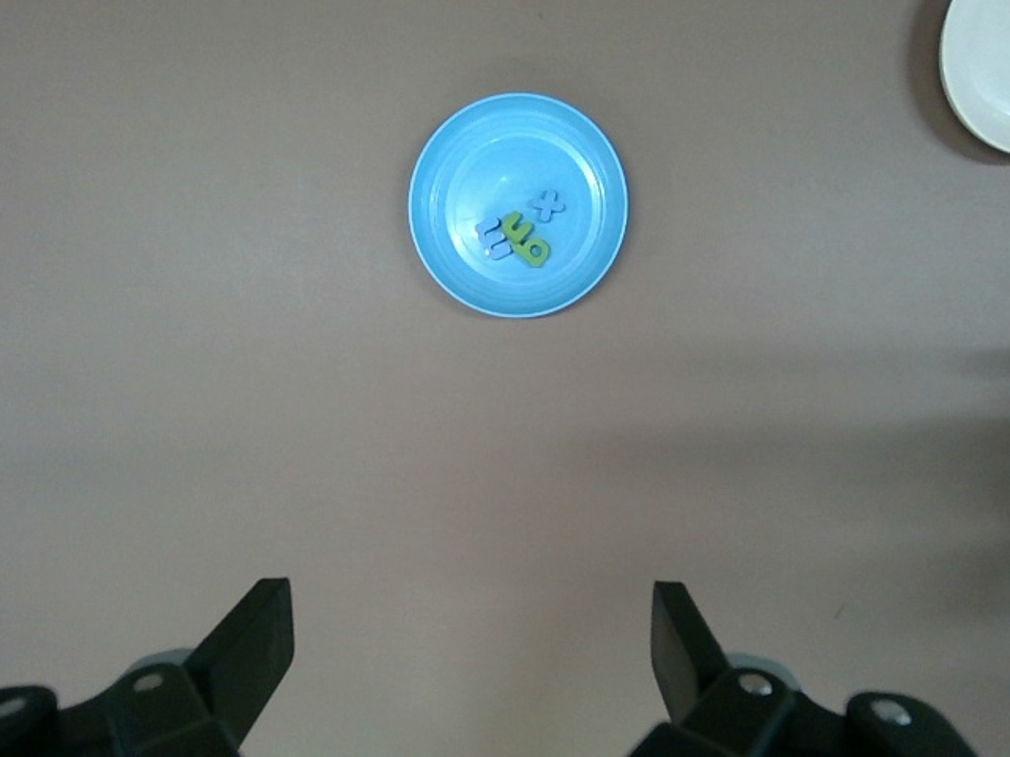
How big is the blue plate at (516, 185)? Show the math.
True span ≈ 19.9 cm
Edge pixels: (518, 93), (518, 316)
Span in the image = 316 - 93 = 223 px
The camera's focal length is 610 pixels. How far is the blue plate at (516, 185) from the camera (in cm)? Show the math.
Depth = focal length * true span / span in the image = 610 * 19.9 / 223 = 54.4 cm
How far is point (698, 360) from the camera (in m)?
0.594
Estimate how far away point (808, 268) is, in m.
0.579
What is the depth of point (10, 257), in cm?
59.9
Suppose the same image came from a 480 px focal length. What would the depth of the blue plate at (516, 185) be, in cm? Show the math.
Depth = focal length * true span / span in the image = 480 * 19.9 / 223 = 42.8 cm
